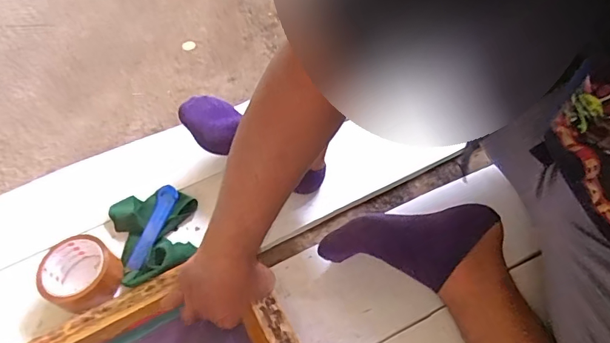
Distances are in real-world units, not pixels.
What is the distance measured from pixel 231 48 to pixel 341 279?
0.519 metres

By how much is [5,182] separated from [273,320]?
52.5 cm

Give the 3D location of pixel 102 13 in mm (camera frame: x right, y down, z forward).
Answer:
(-426, -333, 952)

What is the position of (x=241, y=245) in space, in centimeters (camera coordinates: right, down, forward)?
(-6.4, 7.4, 45.4)

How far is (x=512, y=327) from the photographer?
0.494 meters

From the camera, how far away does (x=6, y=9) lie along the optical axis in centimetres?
101.5

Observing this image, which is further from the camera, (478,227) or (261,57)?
(261,57)

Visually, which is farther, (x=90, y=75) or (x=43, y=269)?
(x=90, y=75)

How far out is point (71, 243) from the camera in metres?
0.615

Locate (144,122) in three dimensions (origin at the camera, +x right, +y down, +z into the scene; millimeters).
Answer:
(-288, -89, 812)

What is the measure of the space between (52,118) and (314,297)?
23.10 inches

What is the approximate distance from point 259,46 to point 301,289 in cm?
51.0

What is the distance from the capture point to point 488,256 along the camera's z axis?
550mm

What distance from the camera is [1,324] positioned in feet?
1.976

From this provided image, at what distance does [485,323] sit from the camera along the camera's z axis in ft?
1.667

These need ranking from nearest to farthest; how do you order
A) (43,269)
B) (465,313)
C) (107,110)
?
(465,313) → (43,269) → (107,110)

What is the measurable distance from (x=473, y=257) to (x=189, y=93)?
1.868 ft

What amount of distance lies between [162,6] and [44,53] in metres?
0.253

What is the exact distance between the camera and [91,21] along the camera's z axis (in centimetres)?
94.7

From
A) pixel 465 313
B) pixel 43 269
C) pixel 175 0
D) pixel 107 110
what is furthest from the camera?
pixel 175 0

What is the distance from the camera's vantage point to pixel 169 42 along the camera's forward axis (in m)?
0.929

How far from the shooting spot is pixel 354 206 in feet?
2.258
